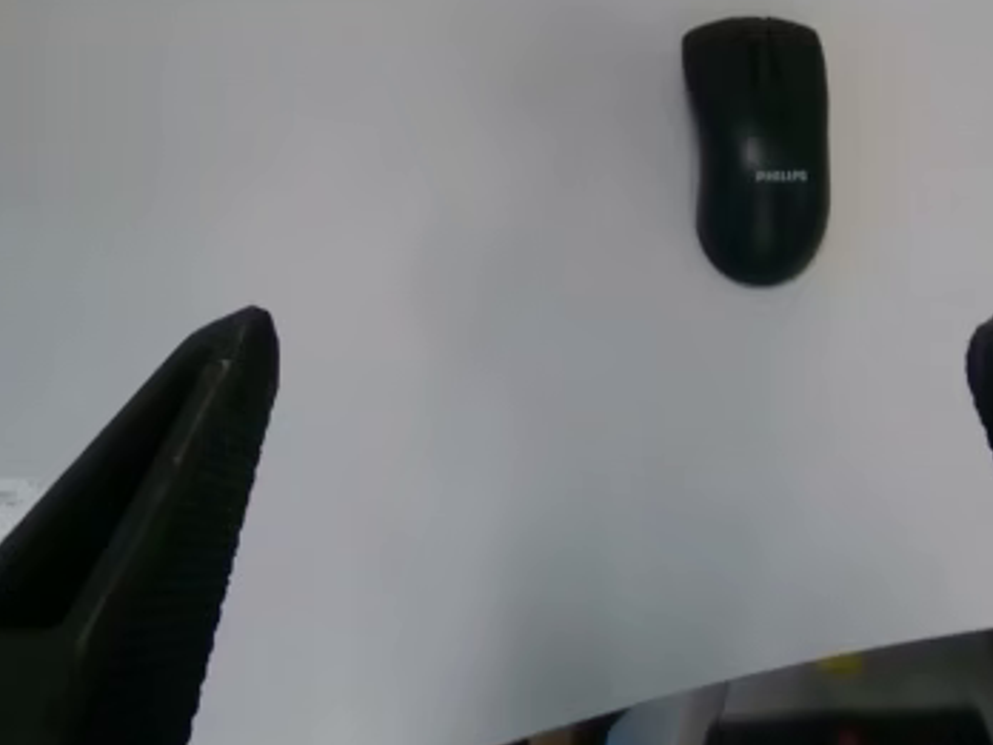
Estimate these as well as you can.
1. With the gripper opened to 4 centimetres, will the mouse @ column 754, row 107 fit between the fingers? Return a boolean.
False
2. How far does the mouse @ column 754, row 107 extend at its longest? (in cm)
11.0 centimetres.
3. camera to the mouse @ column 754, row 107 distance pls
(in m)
0.364 metres.
